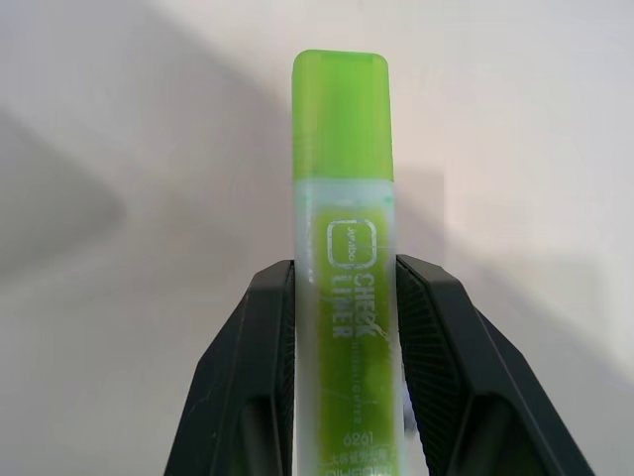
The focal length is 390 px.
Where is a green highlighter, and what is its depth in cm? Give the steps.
Pixel: (349, 381)
Edges: (296, 265), (395, 262)
Apparent size = sqrt((395 - 296)**2 + (265 - 262)**2) = 99 px
Real size ~ 2.3 cm
Depth = focal length * real size / apparent size = 390 * 2.3 / 99 = 9.1 cm
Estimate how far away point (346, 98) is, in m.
0.10
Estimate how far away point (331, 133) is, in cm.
9.3
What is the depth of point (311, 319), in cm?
8.6
